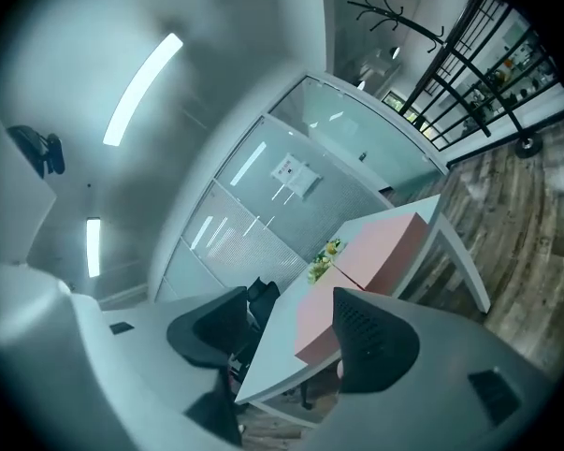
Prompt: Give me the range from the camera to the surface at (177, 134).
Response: 1.506 m

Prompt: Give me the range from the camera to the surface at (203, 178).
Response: 1.864 m

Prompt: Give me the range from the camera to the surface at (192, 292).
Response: 2.106 m

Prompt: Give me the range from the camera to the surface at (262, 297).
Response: 1.497 m

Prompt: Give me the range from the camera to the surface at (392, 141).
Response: 1.420 m

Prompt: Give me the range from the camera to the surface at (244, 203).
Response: 1.733 m

